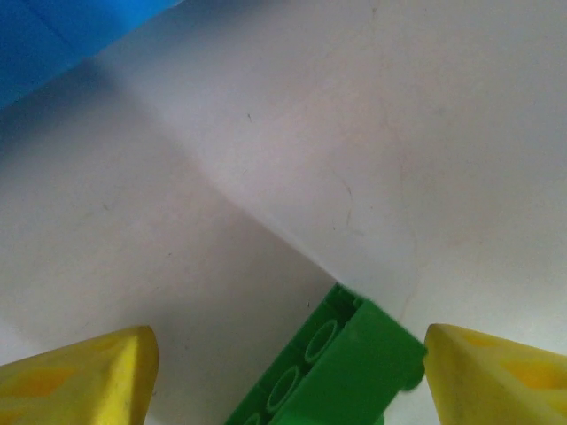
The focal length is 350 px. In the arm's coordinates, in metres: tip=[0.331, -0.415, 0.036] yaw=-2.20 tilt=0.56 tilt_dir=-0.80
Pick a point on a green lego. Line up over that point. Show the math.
Green lego: pixel (341, 363)
Where the gripper would land: (285, 331)
Error right in the image ≈ 0.010 m
Error up in the image ≈ -0.002 m
Image right, in the arm's axes = (cos(yaw), sin(yaw)) = (cos(-2.20), sin(-2.20)) = (-0.589, -0.808)
Image up, in the arm's axes = (-sin(yaw), cos(yaw)) = (0.808, -0.589)
Move = error right × image right + error up × image up = 0.010 × (-0.589, -0.808) + (-0.002) × (0.808, -0.589) = (-0.008, -0.007) m
New position = tip + move = (0.331, -0.415) + (-0.008, -0.007) = (0.323, -0.422) m
Distance to move = √((-0.008)² + (-0.007)²) = 0.011 m
Lined up before moving (within 0.02 m)? 0.011 < 0.02, so yes
